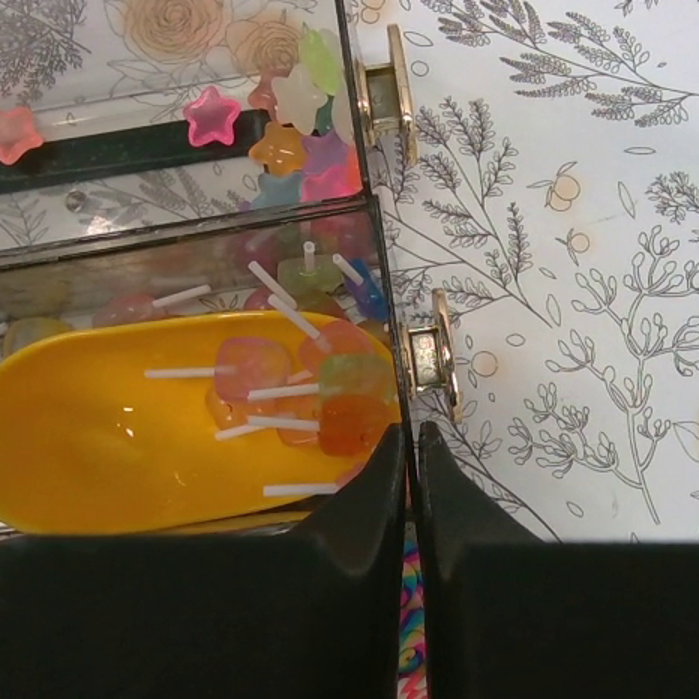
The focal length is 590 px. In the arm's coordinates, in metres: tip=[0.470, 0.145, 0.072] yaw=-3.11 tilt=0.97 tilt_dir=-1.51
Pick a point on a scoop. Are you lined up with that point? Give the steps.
Scoop: pixel (66, 443)
Spot straight below the gripper: (422, 431)
Error right in the image ≈ -0.100 m
Error up in the image ≈ -0.004 m
Image right, in the arm's axes = (cos(yaw), sin(yaw)) = (cos(-3.11), sin(-3.11)) = (-1.000, -0.032)
Image up, in the arm's axes = (-sin(yaw), cos(yaw)) = (0.032, -1.000)
Move = error right * image right + error up * image up = -0.100 * (-1.000, -0.032) + (-0.004) * (0.032, -1.000) = (0.100, 0.007) m
Target = tip + move = (0.470, 0.145) + (0.100, 0.007) = (0.570, 0.152) m
Distance to move = sqrt(0.100^2 + 0.007^2) = 0.100 m
Lined up (within 0.02 m)? 0.100 >= 0.02, so no
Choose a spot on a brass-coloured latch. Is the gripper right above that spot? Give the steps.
Brass-coloured latch: pixel (426, 347)
Spot straight below the gripper: (422, 431)
Error right in the image ≈ 0.004 m
Error up in the image ≈ 0.023 m
Image right, in the arm's axes = (cos(yaw), sin(yaw)) = (cos(-3.11), sin(-3.11)) = (-1.000, -0.032)
Image up, in the arm's axes = (-sin(yaw), cos(yaw)) = (0.032, -1.000)
Move = error right * image right + error up * image up = 0.004 * (-1.000, -0.032) + 0.023 * (0.032, -1.000) = (-0.003, -0.023) m
Target = tip + move = (0.470, 0.145) + (-0.003, -0.023) = (0.467, 0.122) m
Distance to move = sqrt((-0.003)^2 + (-0.023)^2) = 0.023 m
Lined up (within 0.02 m)? 0.023 >= 0.02, so no
